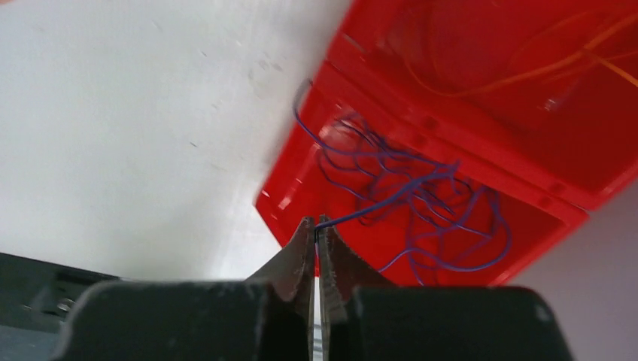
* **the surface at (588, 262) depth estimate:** 0.222 metres
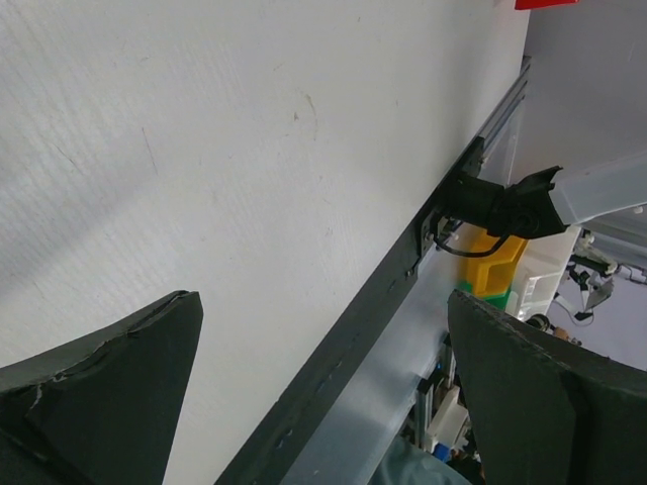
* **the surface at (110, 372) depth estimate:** 0.088 metres
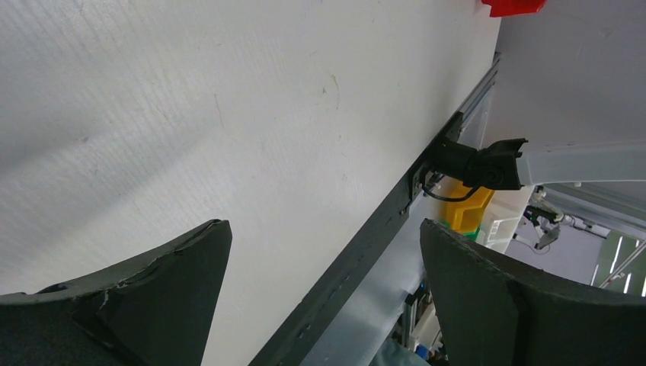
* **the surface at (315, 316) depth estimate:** 0.465 metres
